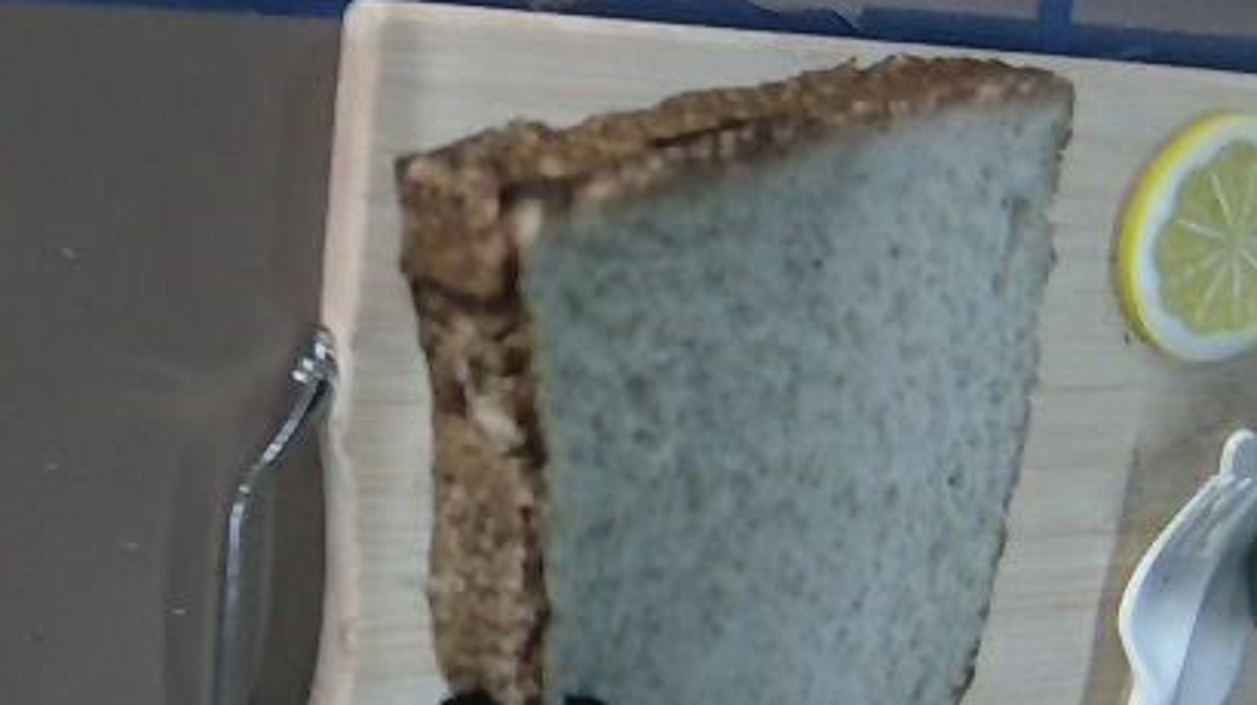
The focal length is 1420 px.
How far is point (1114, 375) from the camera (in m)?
0.326
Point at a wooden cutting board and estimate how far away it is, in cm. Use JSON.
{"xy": [378, 458], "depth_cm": 26.7}
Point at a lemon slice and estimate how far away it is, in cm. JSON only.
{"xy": [1215, 234], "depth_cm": 32.0}
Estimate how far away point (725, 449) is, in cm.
15.6
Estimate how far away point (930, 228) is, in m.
0.170
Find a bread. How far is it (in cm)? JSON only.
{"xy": [780, 427], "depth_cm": 16.1}
